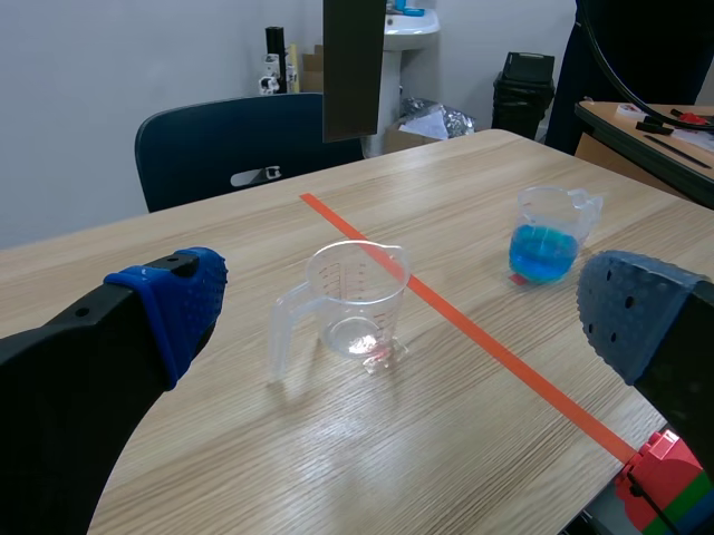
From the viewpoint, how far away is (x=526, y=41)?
245.1cm

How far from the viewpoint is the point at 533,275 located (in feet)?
1.733

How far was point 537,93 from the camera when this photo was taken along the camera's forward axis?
2384mm

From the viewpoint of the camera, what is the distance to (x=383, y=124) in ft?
8.477

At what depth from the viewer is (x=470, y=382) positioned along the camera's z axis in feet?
1.332

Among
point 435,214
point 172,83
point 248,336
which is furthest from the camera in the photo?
point 172,83

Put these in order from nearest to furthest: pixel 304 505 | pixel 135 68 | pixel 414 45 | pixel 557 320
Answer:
pixel 304 505 < pixel 557 320 < pixel 135 68 < pixel 414 45

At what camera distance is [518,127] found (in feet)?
8.290

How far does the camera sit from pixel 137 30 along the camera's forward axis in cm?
123.9

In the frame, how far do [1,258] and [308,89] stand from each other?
239.2 centimetres

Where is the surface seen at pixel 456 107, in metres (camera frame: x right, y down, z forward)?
(0.600, -1.049, 2.728)

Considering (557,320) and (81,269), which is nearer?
(557,320)

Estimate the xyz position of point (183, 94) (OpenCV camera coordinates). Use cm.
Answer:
(-59.9, -61.4, 147.4)

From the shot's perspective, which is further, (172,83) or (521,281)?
(172,83)

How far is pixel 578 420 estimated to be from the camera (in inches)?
14.82

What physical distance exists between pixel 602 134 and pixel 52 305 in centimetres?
113.8

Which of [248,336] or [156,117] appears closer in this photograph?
[248,336]

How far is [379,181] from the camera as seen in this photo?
29.11 inches

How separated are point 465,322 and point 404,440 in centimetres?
16.2

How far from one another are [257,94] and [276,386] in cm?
183.7

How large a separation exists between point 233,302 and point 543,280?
1.193 feet

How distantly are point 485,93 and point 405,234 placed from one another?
7.858 feet

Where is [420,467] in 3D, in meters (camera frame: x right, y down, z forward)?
(0.046, 0.149, 0.338)
